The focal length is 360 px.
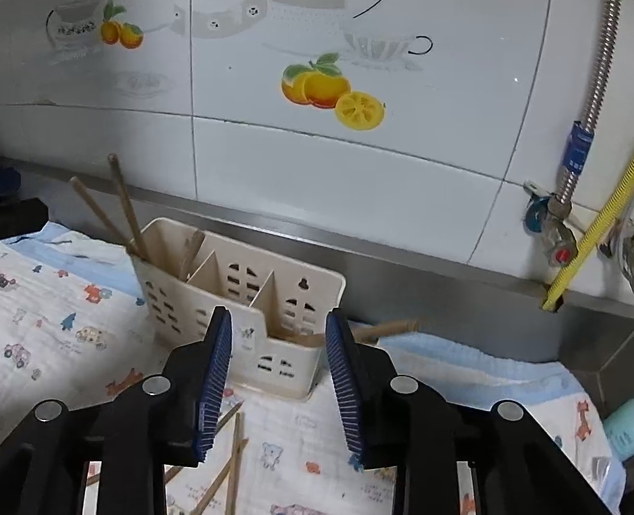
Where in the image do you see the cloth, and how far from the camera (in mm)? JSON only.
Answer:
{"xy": [39, 328], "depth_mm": 361}

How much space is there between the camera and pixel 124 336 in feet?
1.26

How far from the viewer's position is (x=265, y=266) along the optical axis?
33.1 centimetres

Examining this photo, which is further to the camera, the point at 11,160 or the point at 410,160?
the point at 11,160

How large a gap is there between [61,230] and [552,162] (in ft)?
2.17

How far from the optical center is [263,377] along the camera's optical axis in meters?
0.35

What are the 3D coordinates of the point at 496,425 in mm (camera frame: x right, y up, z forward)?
(41, -38, 69)

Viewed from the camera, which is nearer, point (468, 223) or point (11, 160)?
point (468, 223)

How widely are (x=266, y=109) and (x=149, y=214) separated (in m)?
0.20

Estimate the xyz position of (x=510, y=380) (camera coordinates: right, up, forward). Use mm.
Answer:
(253, -162, 404)

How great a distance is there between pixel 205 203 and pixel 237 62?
0.18m

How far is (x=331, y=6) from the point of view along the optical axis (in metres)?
0.26

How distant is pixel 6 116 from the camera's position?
1.329 ft

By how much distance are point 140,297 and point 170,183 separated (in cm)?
15.4

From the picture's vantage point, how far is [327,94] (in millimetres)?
312

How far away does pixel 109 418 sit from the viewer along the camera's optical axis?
0.07m

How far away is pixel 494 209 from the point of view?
343 mm

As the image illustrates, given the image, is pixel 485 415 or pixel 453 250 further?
pixel 453 250

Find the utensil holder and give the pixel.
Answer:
(240, 298)
